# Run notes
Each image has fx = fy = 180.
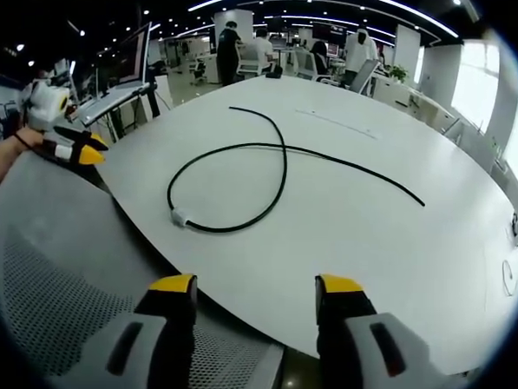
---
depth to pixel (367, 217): 27 cm
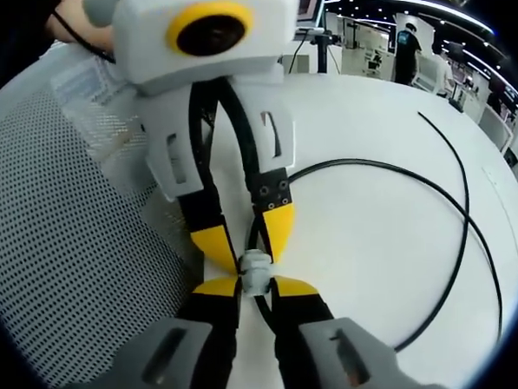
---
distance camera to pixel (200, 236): 10 cm
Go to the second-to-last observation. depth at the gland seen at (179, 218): 26 cm
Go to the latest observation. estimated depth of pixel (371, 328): 9 cm
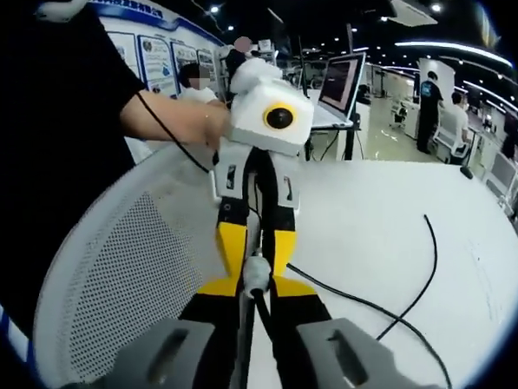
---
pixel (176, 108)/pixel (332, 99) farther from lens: pixel (332, 99)
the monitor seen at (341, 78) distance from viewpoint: 53 cm
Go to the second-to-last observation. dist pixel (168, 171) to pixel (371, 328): 17 cm
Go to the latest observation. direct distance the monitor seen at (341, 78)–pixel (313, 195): 47 cm
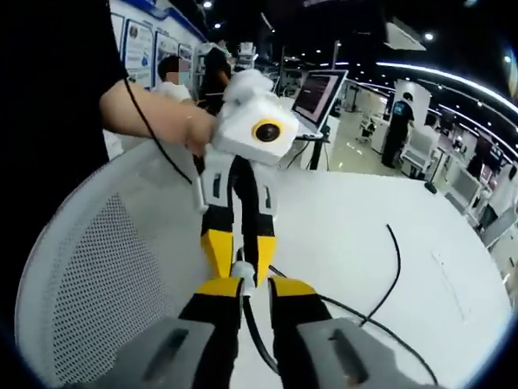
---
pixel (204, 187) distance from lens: 15 cm
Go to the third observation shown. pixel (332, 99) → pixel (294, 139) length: 59 cm
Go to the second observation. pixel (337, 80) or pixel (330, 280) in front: pixel (330, 280)
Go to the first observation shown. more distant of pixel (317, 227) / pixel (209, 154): pixel (209, 154)
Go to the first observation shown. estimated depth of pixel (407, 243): 23 cm
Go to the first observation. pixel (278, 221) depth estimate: 27 cm
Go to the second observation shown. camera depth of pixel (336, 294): 11 cm
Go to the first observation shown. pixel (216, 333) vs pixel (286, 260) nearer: pixel (216, 333)
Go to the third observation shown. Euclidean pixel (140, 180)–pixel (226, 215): 14 cm
